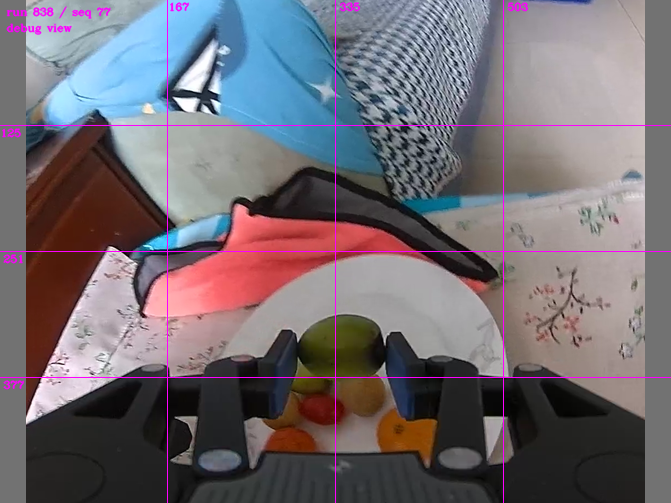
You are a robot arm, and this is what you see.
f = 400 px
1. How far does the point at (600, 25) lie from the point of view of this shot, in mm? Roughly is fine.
982 millimetres
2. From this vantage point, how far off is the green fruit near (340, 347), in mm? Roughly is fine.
136 millimetres
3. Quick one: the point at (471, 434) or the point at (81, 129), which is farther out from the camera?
the point at (81, 129)
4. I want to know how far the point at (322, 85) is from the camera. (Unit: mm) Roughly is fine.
317 millimetres
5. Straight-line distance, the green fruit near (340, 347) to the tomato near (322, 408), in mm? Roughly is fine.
113 millimetres
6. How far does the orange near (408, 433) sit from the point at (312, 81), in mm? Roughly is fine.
266 millimetres
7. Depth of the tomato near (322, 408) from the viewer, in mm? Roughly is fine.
230 millimetres
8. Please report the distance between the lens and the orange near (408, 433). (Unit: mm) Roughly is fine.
188 millimetres
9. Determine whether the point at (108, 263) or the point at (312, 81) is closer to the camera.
the point at (312, 81)
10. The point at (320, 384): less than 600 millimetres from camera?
yes
